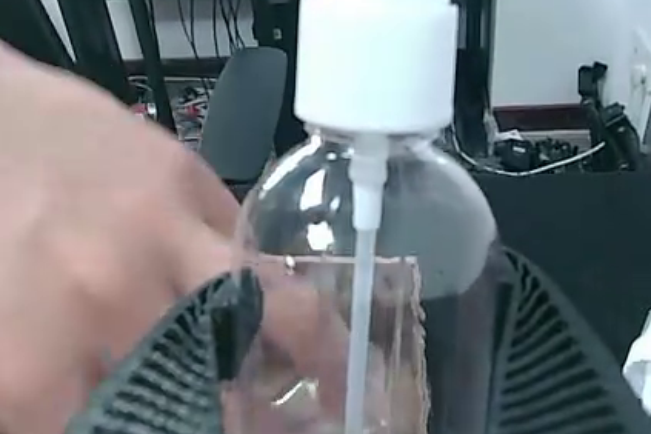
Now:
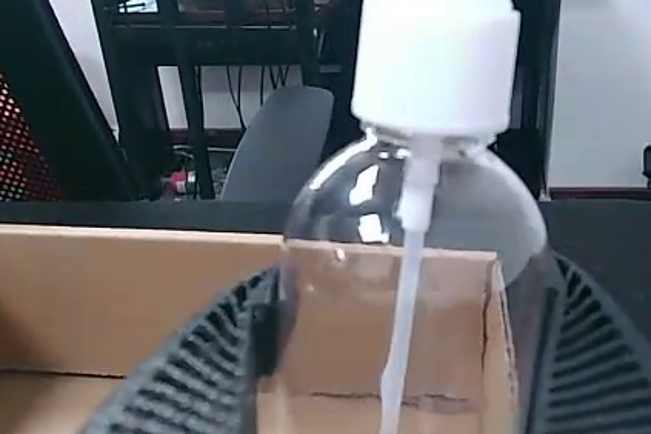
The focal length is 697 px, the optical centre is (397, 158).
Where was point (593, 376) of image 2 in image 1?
on the gripper
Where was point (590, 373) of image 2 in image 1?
on the gripper
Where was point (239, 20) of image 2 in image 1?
out of view
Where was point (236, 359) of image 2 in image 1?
on the gripper
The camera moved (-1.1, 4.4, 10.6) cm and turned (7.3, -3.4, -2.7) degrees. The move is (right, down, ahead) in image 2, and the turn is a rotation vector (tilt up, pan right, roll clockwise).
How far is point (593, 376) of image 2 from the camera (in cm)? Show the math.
Same point in image 1: it moves with the camera, so can't triangulate
Estimated depth ≈ 9.6 cm
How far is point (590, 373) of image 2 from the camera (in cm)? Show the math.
Same point in image 1: it moves with the camera, so can't triangulate
Estimated depth ≈ 9.7 cm
